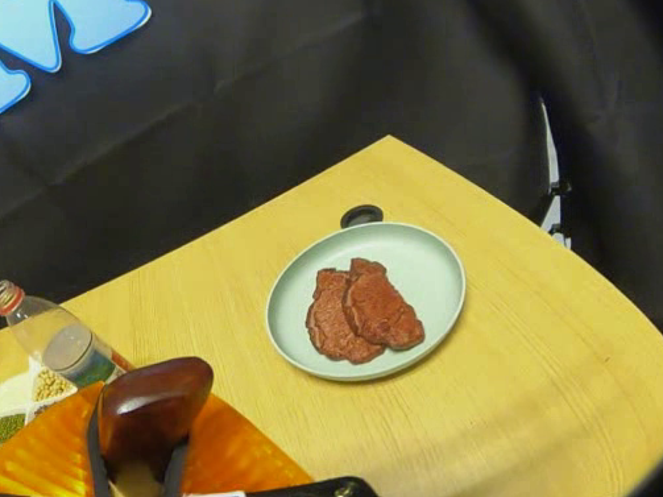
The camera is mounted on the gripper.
From the lens, the pale green plate at column 432, row 263 is about 443 mm away.
Of the two, the wooden spoon at column 153, row 408 and point column 277, row 140, the farther is point column 277, row 140.
The distance separating point column 270, row 479 and the pale green plate at column 432, row 263 is roughly 371 mm.
Relative to the camera, point column 347, row 309 sits at a depth of 415 mm.
Point column 4, row 364 has a depth from the camera of 494 mm.
From the lens, point column 357, row 365 is about 387 mm away.
